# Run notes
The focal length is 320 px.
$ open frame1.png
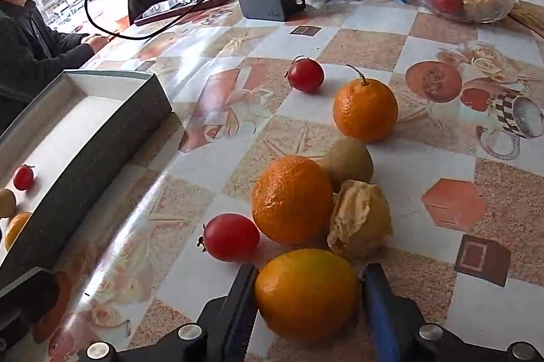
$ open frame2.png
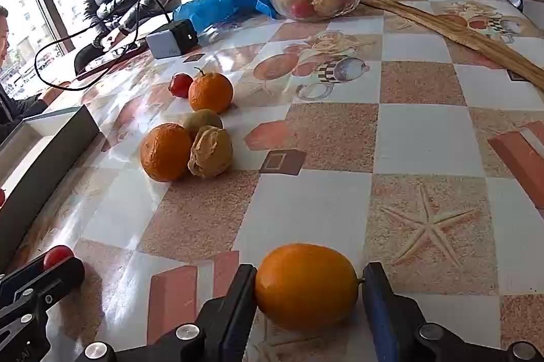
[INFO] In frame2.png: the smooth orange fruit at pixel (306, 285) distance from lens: 10.1 cm.
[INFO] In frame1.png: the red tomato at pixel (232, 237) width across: 2.5 cm.
